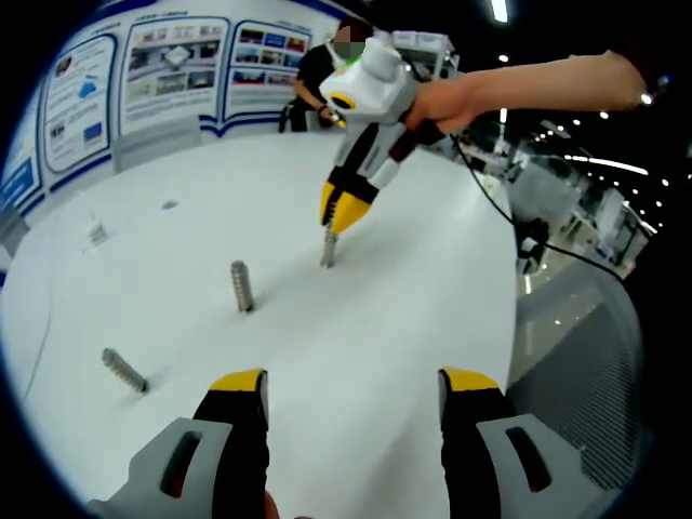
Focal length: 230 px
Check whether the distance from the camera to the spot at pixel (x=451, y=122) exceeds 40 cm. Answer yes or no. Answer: no
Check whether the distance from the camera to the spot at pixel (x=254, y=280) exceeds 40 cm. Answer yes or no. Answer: no
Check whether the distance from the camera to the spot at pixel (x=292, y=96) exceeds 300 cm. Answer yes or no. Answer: no
